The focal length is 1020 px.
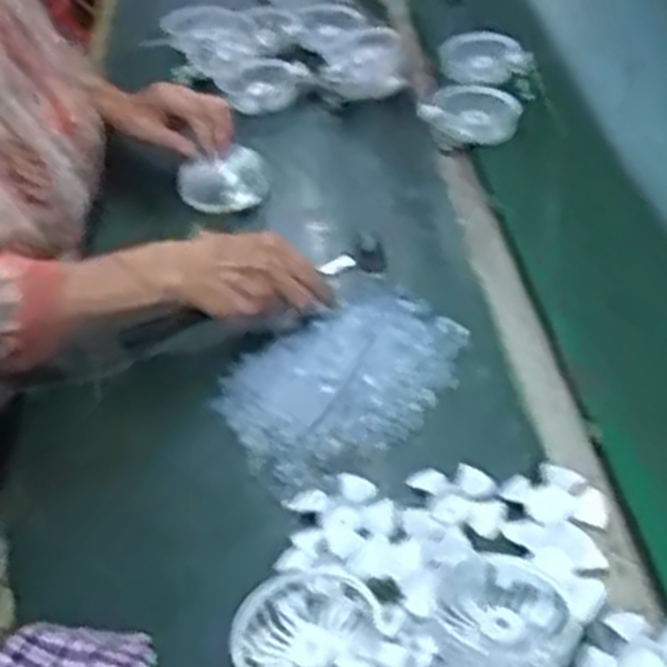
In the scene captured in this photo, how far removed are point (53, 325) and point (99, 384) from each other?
0.066 m

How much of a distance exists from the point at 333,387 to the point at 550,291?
0.252 metres

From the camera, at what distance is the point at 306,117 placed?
50.82 inches

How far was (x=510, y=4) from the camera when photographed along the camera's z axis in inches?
57.29

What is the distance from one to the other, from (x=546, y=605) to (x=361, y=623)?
0.412 feet

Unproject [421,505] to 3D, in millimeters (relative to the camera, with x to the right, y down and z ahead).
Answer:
(67, 129, 782)

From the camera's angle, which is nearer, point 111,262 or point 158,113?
point 111,262

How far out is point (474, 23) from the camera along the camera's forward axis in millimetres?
1471

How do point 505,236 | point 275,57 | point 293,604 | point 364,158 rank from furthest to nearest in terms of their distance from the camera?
point 275,57, point 364,158, point 505,236, point 293,604

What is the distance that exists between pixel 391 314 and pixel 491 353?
0.347 ft

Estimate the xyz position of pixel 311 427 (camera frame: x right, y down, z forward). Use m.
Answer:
(-0.016, 0.076, 0.851)

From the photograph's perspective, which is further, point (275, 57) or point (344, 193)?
point (275, 57)

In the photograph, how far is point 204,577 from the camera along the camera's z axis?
78.9 cm

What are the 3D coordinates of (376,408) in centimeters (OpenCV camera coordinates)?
(3.7, 6.1, 85.3)

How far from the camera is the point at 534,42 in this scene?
1.355m

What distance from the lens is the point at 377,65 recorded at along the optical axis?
132.9cm

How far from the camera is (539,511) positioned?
29.83 inches

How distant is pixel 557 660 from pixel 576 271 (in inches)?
17.62

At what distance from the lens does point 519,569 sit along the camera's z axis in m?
0.700

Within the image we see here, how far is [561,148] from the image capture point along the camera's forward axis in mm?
1197

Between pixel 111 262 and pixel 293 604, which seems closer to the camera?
pixel 293 604

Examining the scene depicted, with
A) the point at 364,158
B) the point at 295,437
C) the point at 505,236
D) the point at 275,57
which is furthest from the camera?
the point at 275,57

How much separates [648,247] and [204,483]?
499mm
